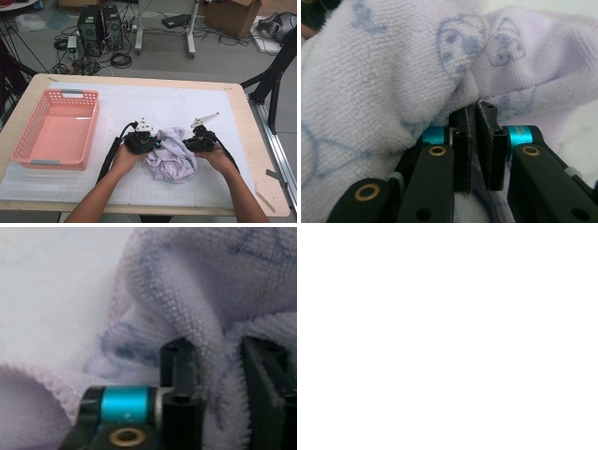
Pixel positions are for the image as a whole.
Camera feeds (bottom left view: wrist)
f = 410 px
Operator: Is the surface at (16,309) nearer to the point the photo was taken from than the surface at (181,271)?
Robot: Nope
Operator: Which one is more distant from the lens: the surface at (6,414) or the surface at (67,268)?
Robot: surface at (67,268)
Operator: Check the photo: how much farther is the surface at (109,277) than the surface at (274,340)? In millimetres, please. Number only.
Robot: 66
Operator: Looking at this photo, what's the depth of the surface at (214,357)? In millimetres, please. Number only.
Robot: 99
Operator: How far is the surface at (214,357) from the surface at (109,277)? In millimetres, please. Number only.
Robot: 79
